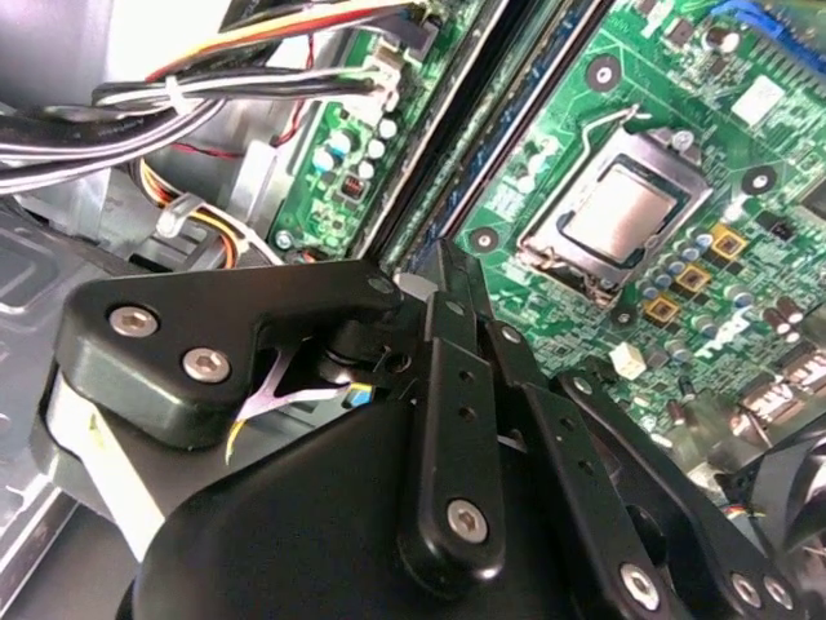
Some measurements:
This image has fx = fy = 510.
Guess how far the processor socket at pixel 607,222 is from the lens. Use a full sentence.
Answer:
The processor socket at pixel 607,222 lies at roughly 20.2 centimetres from the camera.
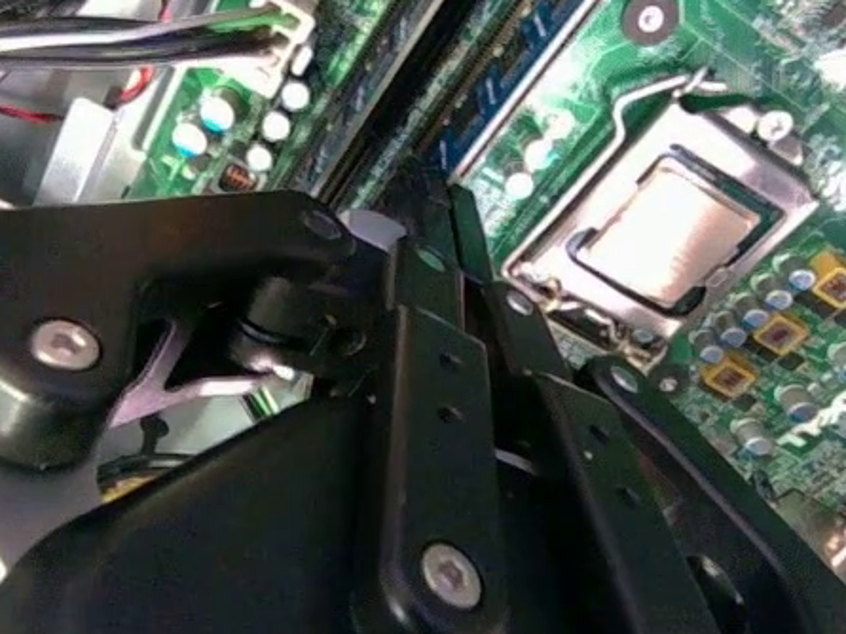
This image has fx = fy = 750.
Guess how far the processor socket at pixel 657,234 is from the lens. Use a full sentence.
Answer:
The processor socket at pixel 657,234 lies at roughly 18.2 centimetres from the camera.
